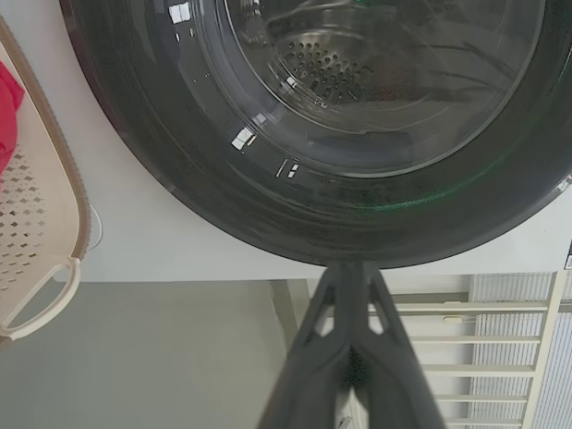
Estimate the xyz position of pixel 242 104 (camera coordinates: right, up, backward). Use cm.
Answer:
(-4.2, 10.8, -45.1)

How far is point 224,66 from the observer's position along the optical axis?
43.7 cm

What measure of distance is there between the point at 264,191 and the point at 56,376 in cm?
44.3

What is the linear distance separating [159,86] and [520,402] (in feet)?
6.642

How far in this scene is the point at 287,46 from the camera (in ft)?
1.427

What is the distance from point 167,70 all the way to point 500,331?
1.711 metres

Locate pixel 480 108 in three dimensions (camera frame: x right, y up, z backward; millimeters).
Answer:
(176, 96, -385)

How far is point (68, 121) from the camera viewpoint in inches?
19.01

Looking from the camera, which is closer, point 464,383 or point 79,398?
point 79,398

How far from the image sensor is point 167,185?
0.446 meters

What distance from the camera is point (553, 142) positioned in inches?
13.97

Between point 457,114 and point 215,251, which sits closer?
point 457,114

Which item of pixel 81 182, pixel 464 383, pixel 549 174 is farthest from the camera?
pixel 464 383

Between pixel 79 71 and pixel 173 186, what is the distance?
0.465 ft

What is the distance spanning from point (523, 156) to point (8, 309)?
485 mm

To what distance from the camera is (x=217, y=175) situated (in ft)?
1.430

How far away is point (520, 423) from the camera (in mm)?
1846

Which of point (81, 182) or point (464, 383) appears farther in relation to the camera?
point (464, 383)

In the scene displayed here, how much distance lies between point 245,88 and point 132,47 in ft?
0.360

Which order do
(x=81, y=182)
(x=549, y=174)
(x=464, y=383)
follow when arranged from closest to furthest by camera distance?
1. (x=549, y=174)
2. (x=81, y=182)
3. (x=464, y=383)

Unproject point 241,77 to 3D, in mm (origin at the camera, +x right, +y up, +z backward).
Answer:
(-42, 135, -446)

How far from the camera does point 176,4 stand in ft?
1.241

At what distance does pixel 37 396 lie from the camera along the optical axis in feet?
2.061
